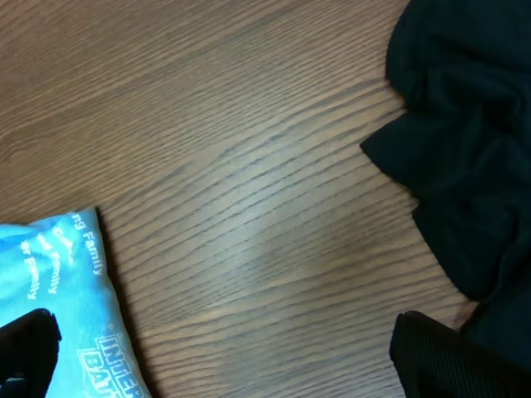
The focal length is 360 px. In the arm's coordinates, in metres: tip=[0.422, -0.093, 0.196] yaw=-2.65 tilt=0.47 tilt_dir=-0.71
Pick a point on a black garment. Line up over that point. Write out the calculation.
Black garment: pixel (479, 148)
Going straight down, the gripper lands at: (270, 241)
Offset right in the picture ≈ 0.143 m
Offset up in the picture ≈ 0.070 m
Picture right, in the arm's axes = (cos(yaw), sin(yaw)) = (cos(-2.65), sin(-2.65)) = (-0.882, -0.472)
Picture up, in the arm's axes = (-sin(yaw), cos(yaw)) = (0.472, -0.882)
Move = offset right × picture right + offset up × picture up = 0.143 × (-0.882, -0.472) + 0.070 × (0.472, -0.882) = (-0.093, -0.129) m
Goal = tip + move = (0.422, -0.093) + (-0.093, -0.129) = (0.329, -0.222) m
Length of the move = √((-0.093)² + (-0.129)²) = 0.159 m
Lined up to begin with (within 0.02 m)? 0.159 ≥ 0.02, so no
